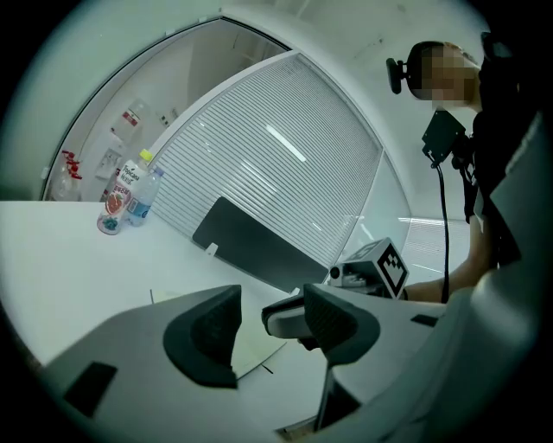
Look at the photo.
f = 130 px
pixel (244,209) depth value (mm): 620
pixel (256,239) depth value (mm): 599
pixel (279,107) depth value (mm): 637
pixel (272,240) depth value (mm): 630
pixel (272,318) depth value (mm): 105
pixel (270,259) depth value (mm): 633
